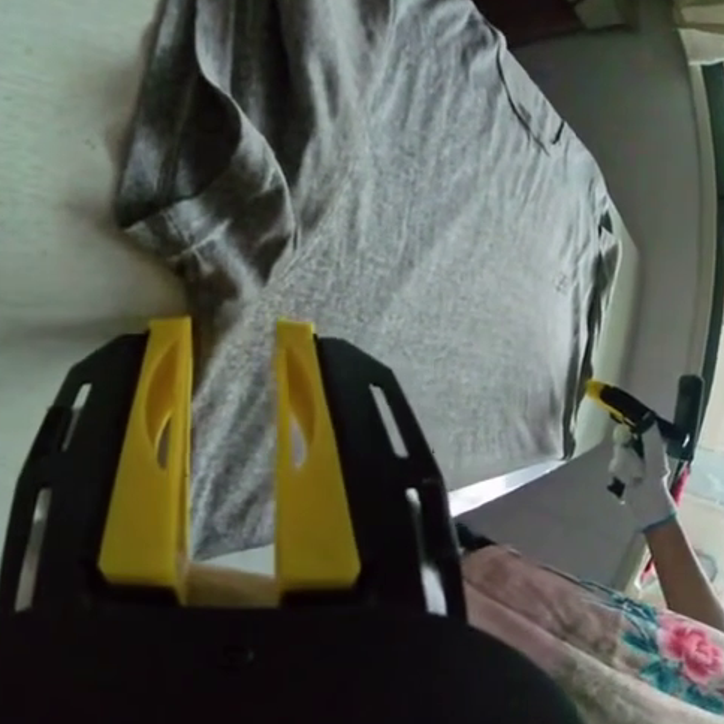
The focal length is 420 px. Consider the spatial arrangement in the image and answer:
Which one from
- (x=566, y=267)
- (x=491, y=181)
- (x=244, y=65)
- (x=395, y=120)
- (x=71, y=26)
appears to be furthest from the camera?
(x=566, y=267)

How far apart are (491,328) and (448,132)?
216 mm

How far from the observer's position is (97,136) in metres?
0.162

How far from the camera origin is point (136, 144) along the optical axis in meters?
0.175

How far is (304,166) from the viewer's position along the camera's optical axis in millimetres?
239

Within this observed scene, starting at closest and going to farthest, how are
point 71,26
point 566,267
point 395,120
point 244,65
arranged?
point 71,26, point 244,65, point 395,120, point 566,267

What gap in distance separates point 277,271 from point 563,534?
1.539 meters

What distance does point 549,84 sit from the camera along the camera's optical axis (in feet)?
4.506

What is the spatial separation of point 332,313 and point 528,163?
0.373 m

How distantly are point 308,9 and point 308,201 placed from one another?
0.126m

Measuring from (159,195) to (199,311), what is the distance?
69 millimetres

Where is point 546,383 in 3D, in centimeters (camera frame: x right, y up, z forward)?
(29.1, -3.7, 64.4)

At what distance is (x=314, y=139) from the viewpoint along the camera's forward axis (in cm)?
23.7

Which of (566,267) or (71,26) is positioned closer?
(71,26)

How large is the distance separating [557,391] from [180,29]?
2.333 ft

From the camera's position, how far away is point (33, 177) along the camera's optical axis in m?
0.144

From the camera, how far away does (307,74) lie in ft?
0.715

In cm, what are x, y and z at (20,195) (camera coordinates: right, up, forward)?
(-15.7, 7.8, 14.1)

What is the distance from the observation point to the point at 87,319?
0.180m

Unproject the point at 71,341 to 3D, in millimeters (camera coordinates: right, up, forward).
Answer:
(-145, 8, 177)

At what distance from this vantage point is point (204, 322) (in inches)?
8.72

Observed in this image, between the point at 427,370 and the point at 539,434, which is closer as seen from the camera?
the point at 427,370

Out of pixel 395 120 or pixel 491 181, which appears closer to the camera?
pixel 395 120
